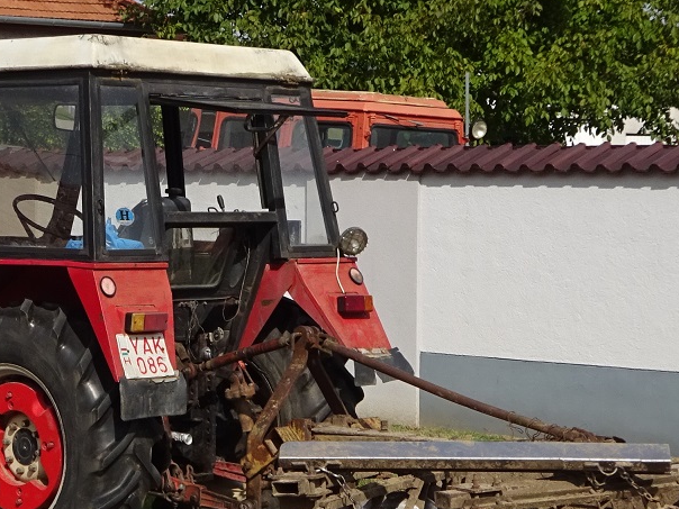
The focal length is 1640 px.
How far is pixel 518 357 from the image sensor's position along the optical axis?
11558 mm

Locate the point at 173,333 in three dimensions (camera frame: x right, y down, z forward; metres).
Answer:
(-0.68, 0.33, 6.73)

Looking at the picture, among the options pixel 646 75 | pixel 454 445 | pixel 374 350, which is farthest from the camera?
pixel 646 75

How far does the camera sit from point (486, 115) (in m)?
19.6

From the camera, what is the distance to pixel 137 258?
6.71 metres

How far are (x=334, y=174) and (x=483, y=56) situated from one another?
23.4 feet

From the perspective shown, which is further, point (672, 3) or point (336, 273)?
point (672, 3)

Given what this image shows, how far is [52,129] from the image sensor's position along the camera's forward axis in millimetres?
6859

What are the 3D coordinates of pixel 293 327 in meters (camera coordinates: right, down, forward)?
(-0.21, 0.34, 7.58)

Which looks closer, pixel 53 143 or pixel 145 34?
pixel 53 143

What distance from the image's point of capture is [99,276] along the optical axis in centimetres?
652

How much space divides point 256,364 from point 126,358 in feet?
3.59

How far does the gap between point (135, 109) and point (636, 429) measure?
5254 millimetres

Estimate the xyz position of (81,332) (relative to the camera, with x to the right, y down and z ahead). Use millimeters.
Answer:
(-1064, 320, 6702)

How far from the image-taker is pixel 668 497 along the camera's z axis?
21.0 ft

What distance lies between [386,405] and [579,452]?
5.98 m

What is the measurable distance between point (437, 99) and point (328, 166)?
5722mm

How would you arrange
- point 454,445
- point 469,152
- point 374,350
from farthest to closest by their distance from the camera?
1. point 469,152
2. point 374,350
3. point 454,445

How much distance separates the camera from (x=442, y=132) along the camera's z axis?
15.6 metres

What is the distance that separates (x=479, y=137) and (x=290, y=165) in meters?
7.49

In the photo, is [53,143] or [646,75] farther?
[646,75]

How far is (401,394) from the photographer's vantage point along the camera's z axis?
12061mm

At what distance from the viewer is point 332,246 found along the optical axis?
7.70 metres
